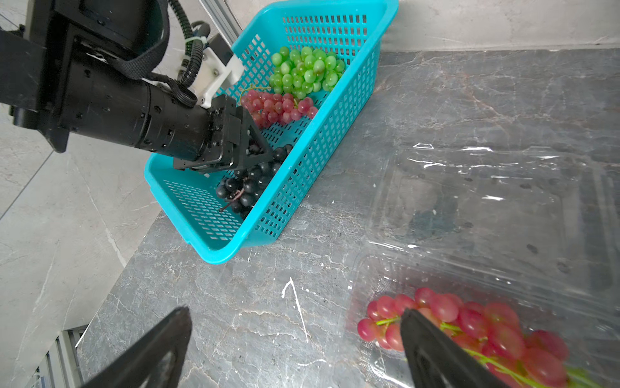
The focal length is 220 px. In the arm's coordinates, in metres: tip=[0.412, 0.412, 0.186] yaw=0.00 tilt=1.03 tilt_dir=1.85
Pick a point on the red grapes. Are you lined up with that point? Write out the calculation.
Red grapes: pixel (445, 309)
Spot straight below the gripper: (361, 321)
Gap right in the image ≈ 0.070 m
Gap up in the image ≈ 0.008 m
Image right, in the arm's axes = (cos(yaw), sin(yaw)) = (cos(0.00), sin(0.00)) = (1.000, 0.000)
Image up, in the arm's axes = (-sin(yaw), cos(yaw)) = (0.000, 1.000)
Move = gap right * image right + gap up * image up = 0.070 * (1.000, 0.000) + 0.008 * (0.000, 1.000) = (0.070, 0.008) m
Target = tip + move = (0.412, 0.412) + (0.070, 0.008) = (0.482, 0.420) m
Length of the move = sqrt(0.070^2 + 0.008^2) = 0.070 m
Lined up (within 0.02 m)? 0.070 >= 0.02, so no
